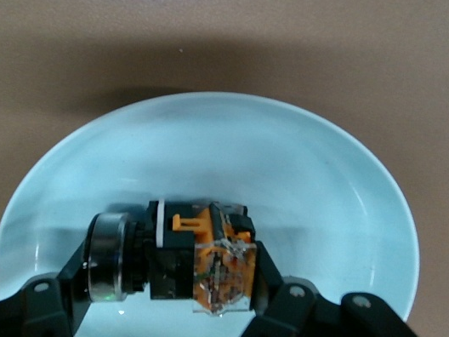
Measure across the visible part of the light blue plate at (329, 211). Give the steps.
Real span ≈ 15.9 cm
Edges: (16, 190), (409, 210)
Span in the image = √((409 − 16)² + (210 − 190)²) = 394 px
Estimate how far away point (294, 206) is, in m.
0.151
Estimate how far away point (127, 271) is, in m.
0.127
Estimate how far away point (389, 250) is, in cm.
14.4
